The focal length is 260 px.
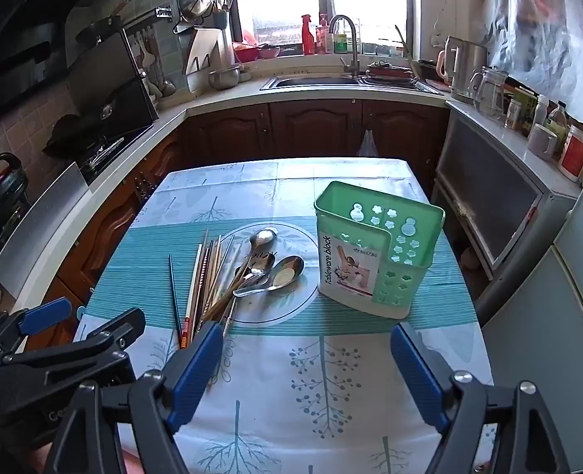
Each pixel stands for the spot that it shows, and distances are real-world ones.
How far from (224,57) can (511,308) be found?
5.593ft

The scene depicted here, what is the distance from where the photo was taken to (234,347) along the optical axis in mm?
300

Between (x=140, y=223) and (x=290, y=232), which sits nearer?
(x=290, y=232)

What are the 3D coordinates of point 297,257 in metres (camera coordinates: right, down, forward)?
(0.008, 0.031, 0.382)

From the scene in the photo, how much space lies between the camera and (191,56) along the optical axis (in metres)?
0.883

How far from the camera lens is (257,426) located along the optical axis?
0.731 feet

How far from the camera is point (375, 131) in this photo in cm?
96.2

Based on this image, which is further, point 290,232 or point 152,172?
point 152,172

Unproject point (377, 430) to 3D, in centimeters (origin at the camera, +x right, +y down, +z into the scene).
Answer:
(9.1, 20.8, 20.4)

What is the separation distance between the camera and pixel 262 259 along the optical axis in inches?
15.19

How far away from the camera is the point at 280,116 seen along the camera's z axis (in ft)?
3.114

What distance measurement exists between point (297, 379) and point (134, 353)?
244 mm

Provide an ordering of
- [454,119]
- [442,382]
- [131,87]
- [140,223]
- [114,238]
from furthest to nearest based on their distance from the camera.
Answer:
[454,119]
[131,87]
[114,238]
[140,223]
[442,382]

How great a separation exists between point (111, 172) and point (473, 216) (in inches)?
44.76

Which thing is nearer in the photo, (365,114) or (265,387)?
(265,387)

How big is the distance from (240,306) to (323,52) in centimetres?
149.4

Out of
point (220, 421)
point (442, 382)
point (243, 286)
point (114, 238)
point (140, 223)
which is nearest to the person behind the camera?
point (442, 382)

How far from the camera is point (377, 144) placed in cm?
99.8

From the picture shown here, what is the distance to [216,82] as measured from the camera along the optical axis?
3.575 ft

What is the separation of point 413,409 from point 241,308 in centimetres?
26.1

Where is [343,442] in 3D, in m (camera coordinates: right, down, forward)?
(0.052, 0.217, 0.200)

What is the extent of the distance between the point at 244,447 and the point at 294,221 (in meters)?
0.369

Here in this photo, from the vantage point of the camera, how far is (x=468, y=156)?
2.359ft
